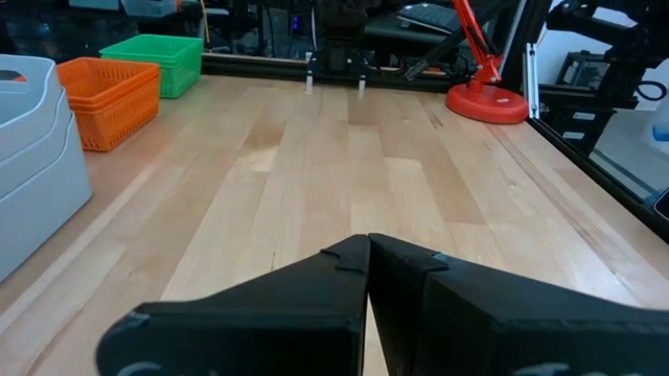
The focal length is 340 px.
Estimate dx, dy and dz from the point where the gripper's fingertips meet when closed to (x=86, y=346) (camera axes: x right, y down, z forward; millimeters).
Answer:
(-187, 90, 126)

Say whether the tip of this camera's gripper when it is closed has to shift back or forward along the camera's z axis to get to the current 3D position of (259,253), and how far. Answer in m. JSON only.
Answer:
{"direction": "forward", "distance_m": 0.215}

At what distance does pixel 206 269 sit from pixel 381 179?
0.239 m

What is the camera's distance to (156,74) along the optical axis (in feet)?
1.687

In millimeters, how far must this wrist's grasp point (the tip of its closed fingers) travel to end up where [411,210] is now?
291

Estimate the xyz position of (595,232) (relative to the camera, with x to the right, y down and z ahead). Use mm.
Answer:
(292, 46, 379)

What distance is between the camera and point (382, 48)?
0.912 m

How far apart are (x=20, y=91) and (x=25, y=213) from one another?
0.139m

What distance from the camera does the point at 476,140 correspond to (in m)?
0.561

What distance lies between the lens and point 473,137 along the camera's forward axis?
56.8 cm

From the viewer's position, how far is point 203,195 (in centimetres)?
39.2

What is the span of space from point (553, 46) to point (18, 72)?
3190mm

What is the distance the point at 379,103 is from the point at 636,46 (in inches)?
19.84

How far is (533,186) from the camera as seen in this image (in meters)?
0.450

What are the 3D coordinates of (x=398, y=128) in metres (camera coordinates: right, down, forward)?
(0.105, -0.107, 0.579)

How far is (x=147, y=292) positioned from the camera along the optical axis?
28.1 centimetres

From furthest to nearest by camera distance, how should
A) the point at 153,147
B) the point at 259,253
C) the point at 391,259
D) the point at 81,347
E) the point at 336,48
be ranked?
the point at 336,48, the point at 153,147, the point at 259,253, the point at 81,347, the point at 391,259

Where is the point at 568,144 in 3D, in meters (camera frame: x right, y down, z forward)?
(0.375, -0.077, 0.545)

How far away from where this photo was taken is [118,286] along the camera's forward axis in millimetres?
282

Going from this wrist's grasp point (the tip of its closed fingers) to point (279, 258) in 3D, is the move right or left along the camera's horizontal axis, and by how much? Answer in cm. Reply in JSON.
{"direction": "left", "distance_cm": 6.5}

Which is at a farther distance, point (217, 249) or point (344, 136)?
point (344, 136)

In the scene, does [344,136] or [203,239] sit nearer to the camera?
[203,239]

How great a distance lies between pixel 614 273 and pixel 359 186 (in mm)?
277

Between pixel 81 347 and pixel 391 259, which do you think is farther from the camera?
pixel 81 347

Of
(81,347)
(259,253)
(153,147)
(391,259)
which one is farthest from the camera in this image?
(153,147)

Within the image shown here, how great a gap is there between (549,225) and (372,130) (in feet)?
0.967

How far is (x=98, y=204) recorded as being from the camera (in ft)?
1.198
